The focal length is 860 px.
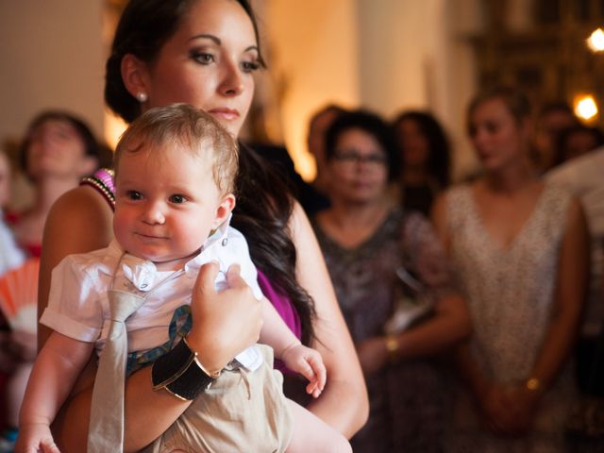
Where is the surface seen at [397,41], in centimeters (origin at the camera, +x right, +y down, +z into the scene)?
(138, -268, 1237)

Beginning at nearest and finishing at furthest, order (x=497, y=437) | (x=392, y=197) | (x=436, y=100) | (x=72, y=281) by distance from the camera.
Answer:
1. (x=72, y=281)
2. (x=497, y=437)
3. (x=392, y=197)
4. (x=436, y=100)

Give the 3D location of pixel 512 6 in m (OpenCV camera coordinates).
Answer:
(2.96, -3.09, 12.00)

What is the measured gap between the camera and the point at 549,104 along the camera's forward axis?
5.79 meters

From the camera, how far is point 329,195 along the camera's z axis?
13.6ft

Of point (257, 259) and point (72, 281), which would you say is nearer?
point (72, 281)

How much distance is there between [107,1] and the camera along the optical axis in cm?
724

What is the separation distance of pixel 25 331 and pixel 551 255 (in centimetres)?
221

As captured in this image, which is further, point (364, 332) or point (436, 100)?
point (436, 100)

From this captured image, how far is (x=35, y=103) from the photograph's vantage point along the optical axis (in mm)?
6293

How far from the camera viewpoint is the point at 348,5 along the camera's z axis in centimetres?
1181

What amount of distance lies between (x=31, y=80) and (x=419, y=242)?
150 inches

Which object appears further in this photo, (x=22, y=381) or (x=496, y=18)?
(x=496, y=18)

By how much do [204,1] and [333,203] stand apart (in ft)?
6.77

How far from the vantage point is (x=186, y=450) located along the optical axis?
1.52 meters

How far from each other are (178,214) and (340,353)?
63 cm

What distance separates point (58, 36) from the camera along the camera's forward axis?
6406mm

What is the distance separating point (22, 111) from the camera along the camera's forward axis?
6.23m

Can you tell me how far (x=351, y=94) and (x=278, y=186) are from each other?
393 inches

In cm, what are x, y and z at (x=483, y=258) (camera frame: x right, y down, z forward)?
(82, 14, 384)

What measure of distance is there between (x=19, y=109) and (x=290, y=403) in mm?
5160

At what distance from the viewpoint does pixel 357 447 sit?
3.34 m

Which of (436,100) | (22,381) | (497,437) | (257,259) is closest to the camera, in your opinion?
(257,259)
